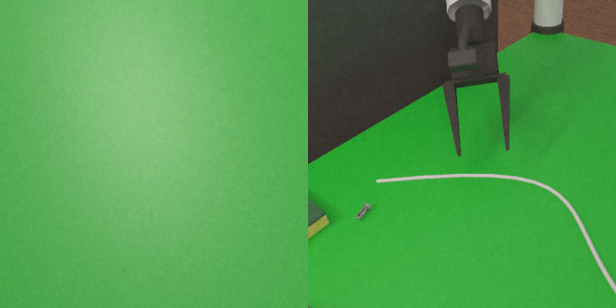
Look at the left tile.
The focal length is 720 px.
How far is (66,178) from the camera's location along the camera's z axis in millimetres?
234

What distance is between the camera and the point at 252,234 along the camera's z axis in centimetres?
20.5

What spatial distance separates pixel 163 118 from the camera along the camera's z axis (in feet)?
0.818

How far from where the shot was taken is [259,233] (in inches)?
8.05

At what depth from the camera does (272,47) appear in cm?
27.1

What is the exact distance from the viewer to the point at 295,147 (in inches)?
8.99

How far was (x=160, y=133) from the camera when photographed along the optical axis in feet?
0.800
